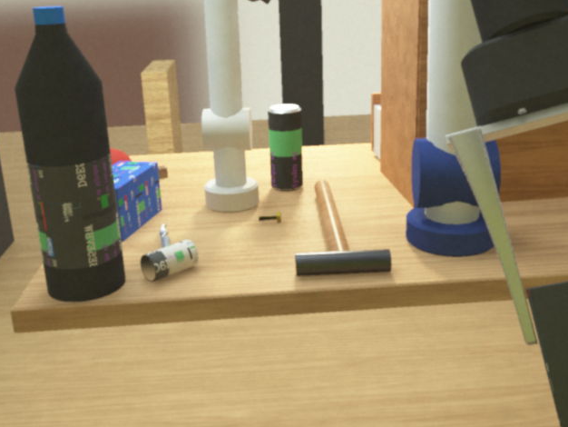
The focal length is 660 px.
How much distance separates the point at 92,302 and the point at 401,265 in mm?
357

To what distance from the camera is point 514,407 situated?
1815mm

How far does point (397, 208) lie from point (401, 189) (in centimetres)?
6.6

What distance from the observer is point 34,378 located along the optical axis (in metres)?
2.033

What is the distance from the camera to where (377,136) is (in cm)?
121.3

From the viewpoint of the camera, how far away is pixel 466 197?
2.620 ft

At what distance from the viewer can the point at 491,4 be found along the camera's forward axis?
0.390 metres

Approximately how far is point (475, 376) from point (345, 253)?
1.355 meters

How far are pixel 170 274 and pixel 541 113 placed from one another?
509mm

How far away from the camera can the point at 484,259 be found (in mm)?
801

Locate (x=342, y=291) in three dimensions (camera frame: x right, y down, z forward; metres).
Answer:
(0.065, 0.087, 0.744)

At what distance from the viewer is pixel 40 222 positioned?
0.715 m

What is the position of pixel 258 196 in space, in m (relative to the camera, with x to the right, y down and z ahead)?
(-0.039, -0.026, 1.010)

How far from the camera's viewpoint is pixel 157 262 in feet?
2.506

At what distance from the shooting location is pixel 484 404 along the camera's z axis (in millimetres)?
1831

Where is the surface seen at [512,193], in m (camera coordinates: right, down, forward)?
(0.340, -0.029, 0.987)

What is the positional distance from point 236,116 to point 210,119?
0.121 feet

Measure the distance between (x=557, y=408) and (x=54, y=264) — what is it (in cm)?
54.3
